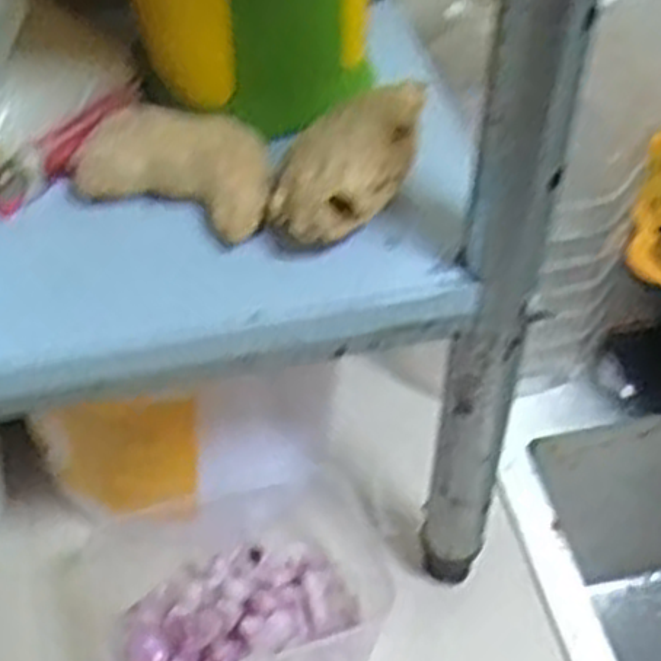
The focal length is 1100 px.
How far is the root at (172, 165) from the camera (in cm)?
43.3
